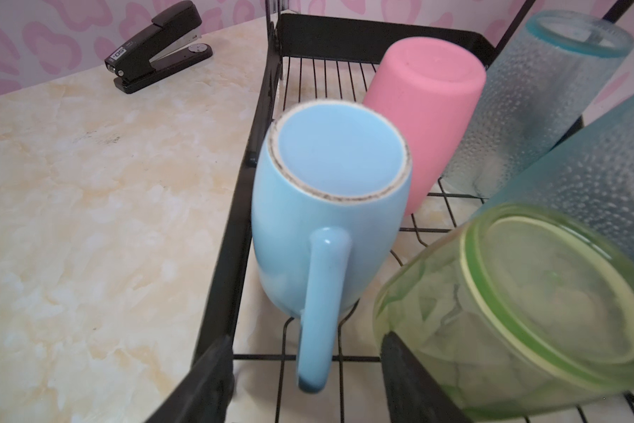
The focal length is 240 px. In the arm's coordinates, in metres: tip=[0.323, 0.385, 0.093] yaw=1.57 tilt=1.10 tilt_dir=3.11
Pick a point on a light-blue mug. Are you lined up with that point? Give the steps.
Light-blue mug: at (319, 225)
Where the gripper would land, going straight down: (302, 347)
Offset right in the image ≈ 0.005 m
Offset up in the image ≈ 0.030 m
Image right, in the arm's axes = (cos(yaw), sin(yaw)) = (cos(1.57), sin(1.57)) = (0.001, 1.000)
Image up, in the arm's axes = (-sin(yaw), cos(yaw)) = (-1.000, 0.001)
Move = offset right · image right + offset up · image up = 0.005 · (0.001, 1.000) + 0.030 · (-1.000, 0.001) = (-0.030, 0.005) m
New position = tip + move = (0.323, 0.385) + (-0.030, 0.005) = (0.293, 0.390) m
Distance to move = √((-0.030)² + 0.005²) = 0.030 m
Lined up (within 0.02 m)? 0.030 ≥ 0.02, so no
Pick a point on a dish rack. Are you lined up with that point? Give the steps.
Dish rack: at (235, 256)
Where the gripper would land, going straight down: (302, 347)
Offset right in the image ≈ -0.041 m
Offset up in the image ≈ 0.053 m
Image right, in the arm's axes = (cos(yaw), sin(yaw)) = (cos(1.57), sin(1.57)) = (0.001, 1.000)
Image up, in the arm's axes = (-sin(yaw), cos(yaw)) = (-1.000, 0.001)
Move = offset right · image right + offset up · image up = -0.041 · (0.001, 1.000) + 0.053 · (-1.000, 0.001) = (-0.053, -0.041) m
New position = tip + move = (0.323, 0.385) + (-0.053, -0.041) = (0.270, 0.344) m
Distance to move = √((-0.053)² + (-0.041)²) = 0.067 m
Lined up (within 0.02 m)? 0.067 ≥ 0.02, so no
